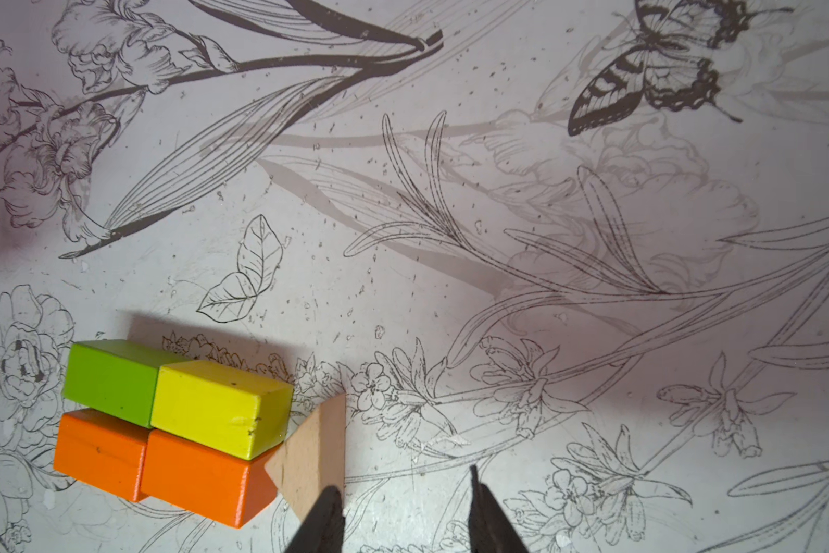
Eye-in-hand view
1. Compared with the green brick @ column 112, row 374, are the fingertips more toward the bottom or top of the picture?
Bottom
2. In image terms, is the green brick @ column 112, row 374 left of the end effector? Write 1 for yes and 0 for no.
1
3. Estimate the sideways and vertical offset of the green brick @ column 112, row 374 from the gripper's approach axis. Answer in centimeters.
Left 15.3 cm, down 2.4 cm
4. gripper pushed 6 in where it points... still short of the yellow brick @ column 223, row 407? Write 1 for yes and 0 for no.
0
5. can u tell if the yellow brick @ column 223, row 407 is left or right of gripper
Left
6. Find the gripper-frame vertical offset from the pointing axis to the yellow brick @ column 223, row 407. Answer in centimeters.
Down 2.7 cm
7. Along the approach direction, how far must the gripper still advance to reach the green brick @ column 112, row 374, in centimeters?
About 8.6 cm
